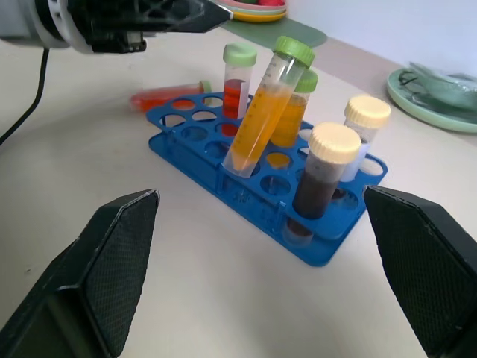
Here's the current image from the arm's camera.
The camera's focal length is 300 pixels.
[request] How wide is the tall yellow-orange tube at (262, 112), for grasping purposes?
A. 2.7cm B. 4.5cm
[reply] A
[request] I'm curious how long the tall yellow-orange tube at (262, 112) is.
A. 24.5cm B. 12.0cm
[reply] B
[request] What distance separates the red tube at (235, 84) from the tall yellow-orange tube at (262, 112)?
A. 8.2cm B. 4.4cm
[reply] A
[request] Does the tall yellow-orange tube at (262, 112) or the red tube at (235, 84) sit farther from the camera?
A. the tall yellow-orange tube B. the red tube
[reply] B
